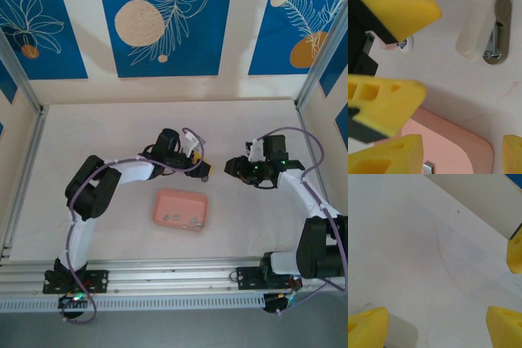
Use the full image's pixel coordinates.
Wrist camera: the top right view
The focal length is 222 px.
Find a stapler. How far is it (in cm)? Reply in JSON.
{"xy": [486, 34], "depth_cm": 19.0}
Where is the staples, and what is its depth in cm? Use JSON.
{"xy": [429, 168], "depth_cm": 28.9}
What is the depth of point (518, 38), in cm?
20.8
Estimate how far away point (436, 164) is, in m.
0.284
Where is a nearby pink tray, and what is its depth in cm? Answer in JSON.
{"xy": [449, 138], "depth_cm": 22.1}
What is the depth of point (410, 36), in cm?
31.8
